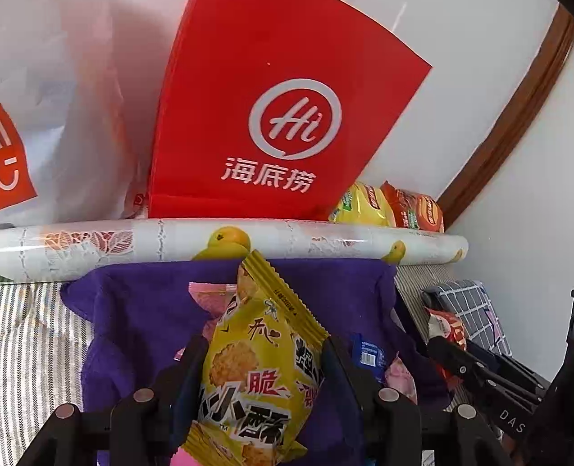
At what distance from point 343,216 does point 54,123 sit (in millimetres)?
351

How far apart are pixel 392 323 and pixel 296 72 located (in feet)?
0.977

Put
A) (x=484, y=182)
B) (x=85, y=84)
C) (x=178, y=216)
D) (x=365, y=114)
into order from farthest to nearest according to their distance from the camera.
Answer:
(x=484, y=182) → (x=178, y=216) → (x=365, y=114) → (x=85, y=84)

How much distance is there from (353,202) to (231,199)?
7.79 inches

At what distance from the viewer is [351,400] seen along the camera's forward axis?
0.069 meters

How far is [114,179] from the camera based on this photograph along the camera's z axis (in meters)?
0.216

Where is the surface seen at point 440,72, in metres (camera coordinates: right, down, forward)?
(0.272, -0.293, 0.374)

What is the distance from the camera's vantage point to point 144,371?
0.559 ft

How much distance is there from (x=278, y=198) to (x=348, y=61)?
6.39 inches

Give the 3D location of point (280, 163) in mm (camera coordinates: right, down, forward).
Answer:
(-5, -68, 265)

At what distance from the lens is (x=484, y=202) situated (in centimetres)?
59.2

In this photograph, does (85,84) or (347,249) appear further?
(347,249)

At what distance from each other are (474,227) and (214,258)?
684mm

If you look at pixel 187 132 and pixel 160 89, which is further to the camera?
pixel 160 89

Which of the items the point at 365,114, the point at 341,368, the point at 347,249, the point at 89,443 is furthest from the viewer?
the point at 347,249

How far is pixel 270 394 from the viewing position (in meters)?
0.073

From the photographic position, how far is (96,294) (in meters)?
0.167

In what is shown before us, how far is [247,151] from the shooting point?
0.242 meters

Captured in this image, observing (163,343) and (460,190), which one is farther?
(460,190)

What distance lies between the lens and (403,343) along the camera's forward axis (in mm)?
298

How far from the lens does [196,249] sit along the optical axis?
224 millimetres

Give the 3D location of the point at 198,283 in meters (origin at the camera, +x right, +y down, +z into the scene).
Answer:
(-0.073, 0.041, 0.217)

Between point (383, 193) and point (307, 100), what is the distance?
0.359 meters
